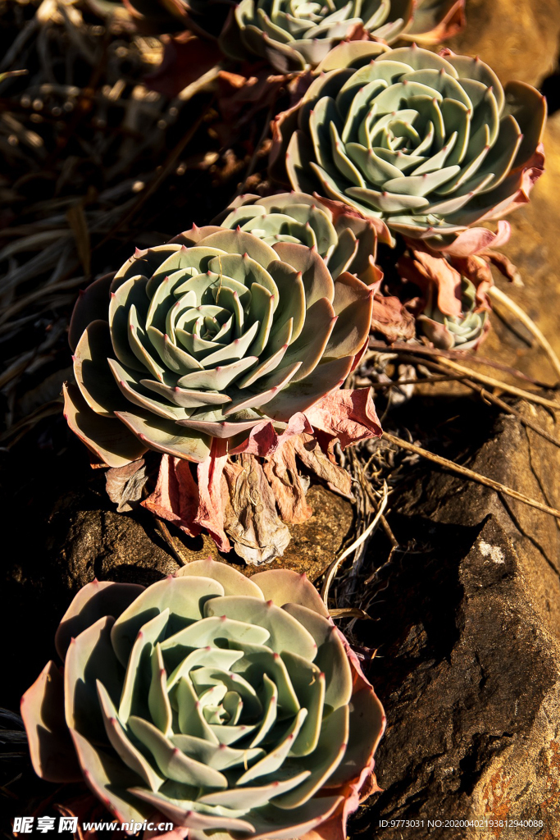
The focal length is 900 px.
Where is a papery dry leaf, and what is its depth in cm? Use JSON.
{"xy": [252, 513], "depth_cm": 29.8}
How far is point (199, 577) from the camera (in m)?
0.249
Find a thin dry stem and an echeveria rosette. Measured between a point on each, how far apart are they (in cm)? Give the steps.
Thin dry stem: pixel (352, 547), depth ≈ 31.2 cm
Echeveria rosette: pixel (208, 344), depth ≈ 26.6 cm
Gap in the image plane ≈ 8.1 cm
Depth gap = 31.2 − 26.6 = 4.6 cm
Distance = √(gap in the image plane² + depth gap²) = √(8.1² + 4.6²) = 9.3 cm
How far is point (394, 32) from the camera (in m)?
0.354
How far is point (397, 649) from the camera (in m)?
0.300
